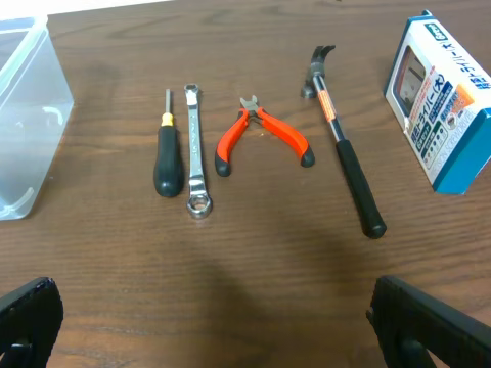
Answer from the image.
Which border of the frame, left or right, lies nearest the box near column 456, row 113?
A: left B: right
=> B: right
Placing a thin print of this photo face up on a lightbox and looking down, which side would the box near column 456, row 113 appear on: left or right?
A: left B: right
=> B: right
